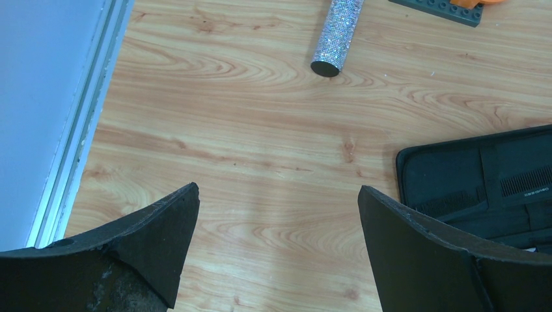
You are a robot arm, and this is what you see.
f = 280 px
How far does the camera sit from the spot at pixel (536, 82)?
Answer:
About 37.6 cm
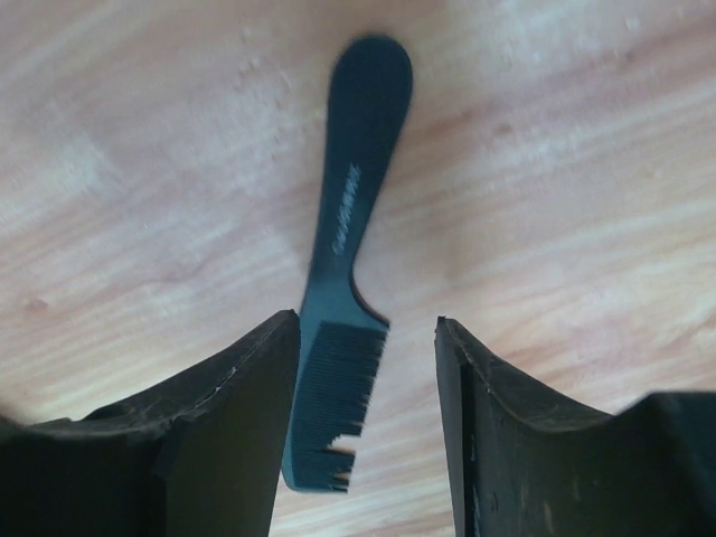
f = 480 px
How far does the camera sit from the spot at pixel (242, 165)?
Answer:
About 14.2 cm
